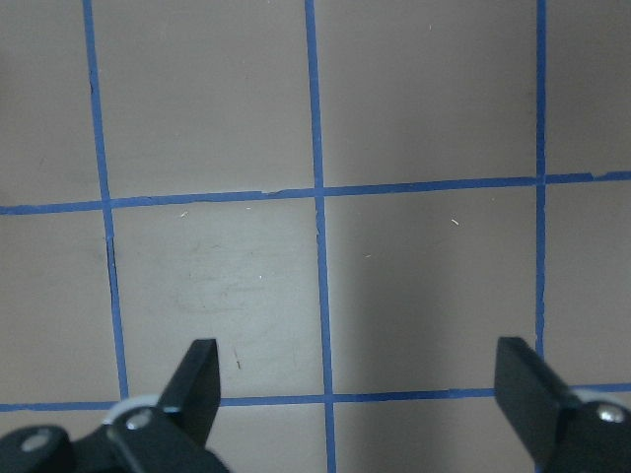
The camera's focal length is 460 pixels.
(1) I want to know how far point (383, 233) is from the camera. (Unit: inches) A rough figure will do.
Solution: 20 in
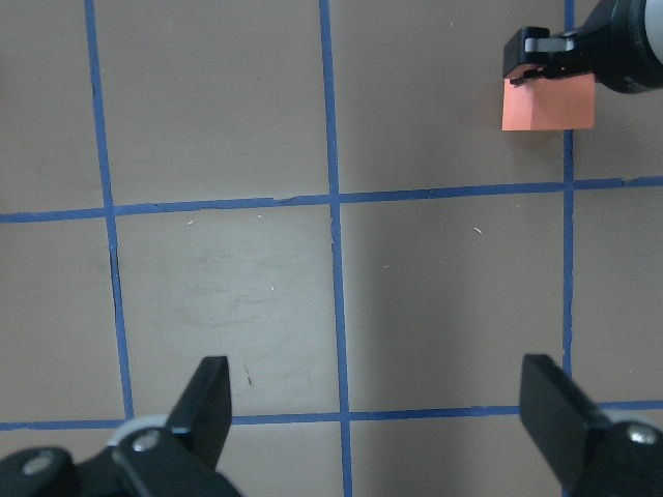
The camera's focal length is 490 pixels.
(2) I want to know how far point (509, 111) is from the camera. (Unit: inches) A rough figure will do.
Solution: 18 in
